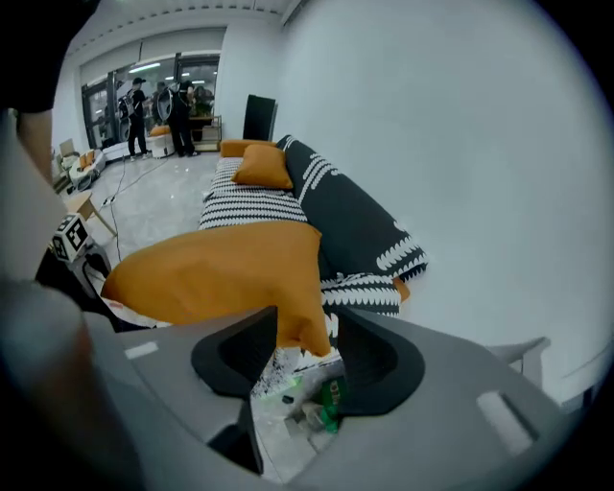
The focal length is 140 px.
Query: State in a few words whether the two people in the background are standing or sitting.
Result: Standing
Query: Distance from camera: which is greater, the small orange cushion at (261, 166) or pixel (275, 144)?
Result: Pixel (275, 144).
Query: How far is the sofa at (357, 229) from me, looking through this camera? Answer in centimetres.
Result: 52.4 centimetres.
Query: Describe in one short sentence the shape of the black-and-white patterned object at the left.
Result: It is shaped like a cube.
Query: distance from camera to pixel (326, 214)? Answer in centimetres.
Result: 67.3 centimetres.
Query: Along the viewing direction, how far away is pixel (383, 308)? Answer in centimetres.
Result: 31.8 centimetres.
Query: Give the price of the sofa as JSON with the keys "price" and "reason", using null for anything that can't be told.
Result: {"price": null, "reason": "The price of the sofa can't be told from the photo."}
